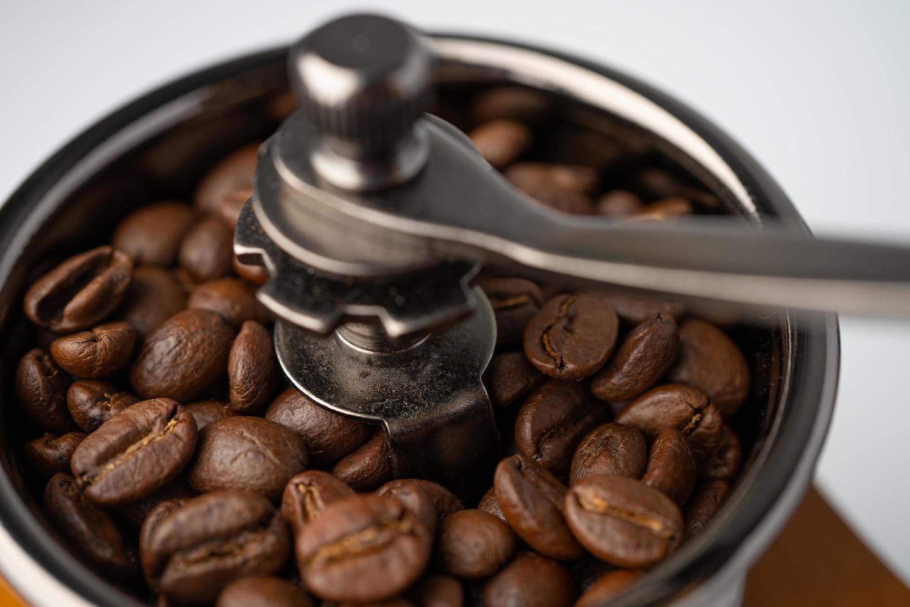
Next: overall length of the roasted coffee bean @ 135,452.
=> End to end, the roasted coffee bean @ 135,452 spans about 12 millimeters.
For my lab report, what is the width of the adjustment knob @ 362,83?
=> The adjustment knob @ 362,83 is approximately 12 millimeters in width.
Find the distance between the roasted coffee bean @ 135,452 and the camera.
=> From where the picture was taken, the roasted coffee bean @ 135,452 is about 119 millimeters away.
